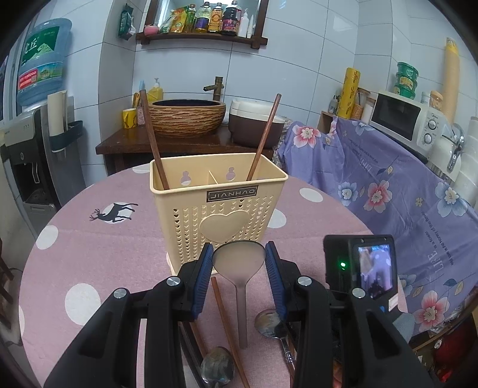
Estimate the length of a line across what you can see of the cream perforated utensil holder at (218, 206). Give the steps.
Real size ≈ 13.3 cm
Edge pixels: (158, 218), (283, 187)
Size in pixels = √((283 - 158)² + (218 - 187)²) = 129 px
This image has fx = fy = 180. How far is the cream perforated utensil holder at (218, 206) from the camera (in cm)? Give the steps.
Depth = focal length · real size / size in pixels = 180 · 13.3 / 129 = 18.6 cm
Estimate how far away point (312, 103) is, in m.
1.079
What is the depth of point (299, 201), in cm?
45.1
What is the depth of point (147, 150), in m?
0.659
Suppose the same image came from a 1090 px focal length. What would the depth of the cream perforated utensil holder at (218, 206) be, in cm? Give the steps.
Depth = focal length · real size / size in pixels = 1090 · 13.3 / 129 = 112.4 cm
